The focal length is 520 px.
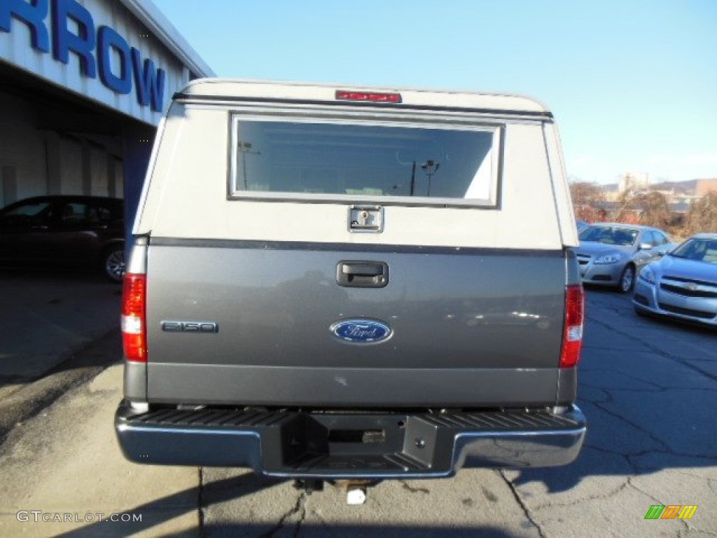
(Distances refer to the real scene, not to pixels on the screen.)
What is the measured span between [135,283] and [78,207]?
29.9ft

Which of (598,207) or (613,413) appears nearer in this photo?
(613,413)

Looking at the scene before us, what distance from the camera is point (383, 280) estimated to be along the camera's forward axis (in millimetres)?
2383

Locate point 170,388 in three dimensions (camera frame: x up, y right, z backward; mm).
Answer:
(-548, -863, -2385)

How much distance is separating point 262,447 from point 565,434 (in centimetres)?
140

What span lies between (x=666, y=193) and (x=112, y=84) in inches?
1308

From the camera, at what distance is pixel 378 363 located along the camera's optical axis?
244cm

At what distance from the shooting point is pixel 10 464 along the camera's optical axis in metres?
3.34

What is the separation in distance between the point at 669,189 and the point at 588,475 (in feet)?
124

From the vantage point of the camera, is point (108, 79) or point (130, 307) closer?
point (130, 307)

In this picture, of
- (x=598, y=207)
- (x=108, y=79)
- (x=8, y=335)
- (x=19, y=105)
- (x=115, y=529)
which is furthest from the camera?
(x=598, y=207)

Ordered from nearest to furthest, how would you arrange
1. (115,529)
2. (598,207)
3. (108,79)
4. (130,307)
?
(130,307) → (115,529) → (108,79) → (598,207)

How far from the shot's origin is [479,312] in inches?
95.1

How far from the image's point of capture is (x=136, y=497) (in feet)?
9.95

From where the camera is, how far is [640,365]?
6016 millimetres

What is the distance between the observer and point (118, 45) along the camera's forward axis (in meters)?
7.88

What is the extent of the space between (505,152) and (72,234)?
9.54 meters

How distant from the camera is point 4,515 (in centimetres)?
282

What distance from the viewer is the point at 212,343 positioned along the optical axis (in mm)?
2354

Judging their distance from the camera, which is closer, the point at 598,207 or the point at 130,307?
the point at 130,307

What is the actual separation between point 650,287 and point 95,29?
9.12 metres

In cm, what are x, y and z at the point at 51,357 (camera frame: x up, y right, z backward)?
(-91, -316, -534)

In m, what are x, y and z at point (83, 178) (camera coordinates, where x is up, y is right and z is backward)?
(2.97, -9.01, -17.03)
